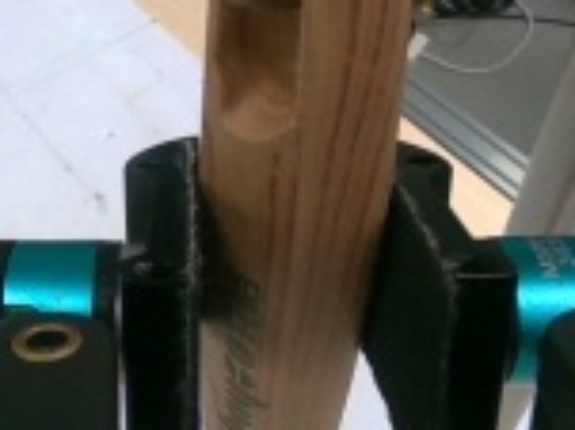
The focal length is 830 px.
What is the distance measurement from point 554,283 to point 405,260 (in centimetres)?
1.5

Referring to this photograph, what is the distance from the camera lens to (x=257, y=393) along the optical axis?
0.366 ft

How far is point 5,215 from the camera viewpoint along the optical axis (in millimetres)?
526

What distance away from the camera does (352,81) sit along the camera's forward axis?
3.15 inches

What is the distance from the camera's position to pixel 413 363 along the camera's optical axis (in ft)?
0.293

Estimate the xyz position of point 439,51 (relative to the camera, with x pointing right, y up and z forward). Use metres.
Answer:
(0.277, 0.305, 1.561)

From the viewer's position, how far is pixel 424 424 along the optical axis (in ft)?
0.288

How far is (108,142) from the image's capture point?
1.850ft

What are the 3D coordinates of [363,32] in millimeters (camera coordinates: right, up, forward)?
(7, 17, 77)

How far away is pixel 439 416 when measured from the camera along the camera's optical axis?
85mm

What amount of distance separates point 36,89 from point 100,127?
0.066 metres

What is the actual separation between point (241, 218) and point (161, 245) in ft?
0.037

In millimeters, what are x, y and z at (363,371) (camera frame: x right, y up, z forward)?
(40, -85, 467)

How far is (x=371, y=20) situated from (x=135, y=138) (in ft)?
1.654

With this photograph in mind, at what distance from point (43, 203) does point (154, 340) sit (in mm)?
475

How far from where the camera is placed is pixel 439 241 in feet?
0.279

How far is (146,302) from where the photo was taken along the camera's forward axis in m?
0.079
